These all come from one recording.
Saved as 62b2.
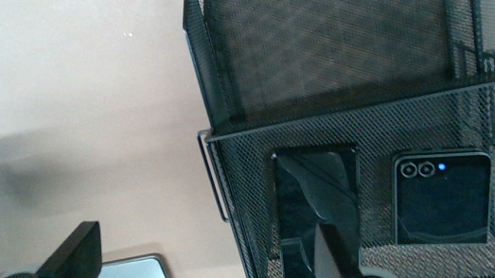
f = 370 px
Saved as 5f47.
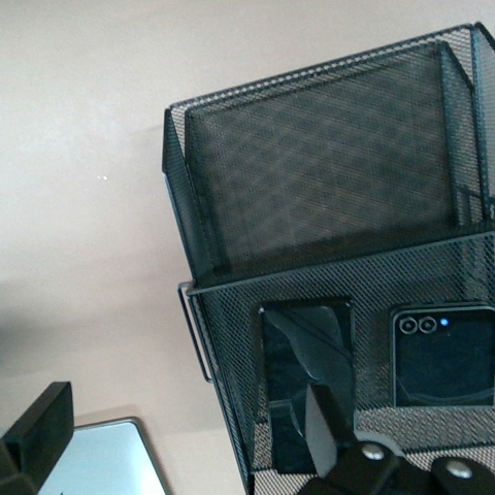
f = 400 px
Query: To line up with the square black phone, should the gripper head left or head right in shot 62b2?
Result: right
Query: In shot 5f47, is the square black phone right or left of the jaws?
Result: right
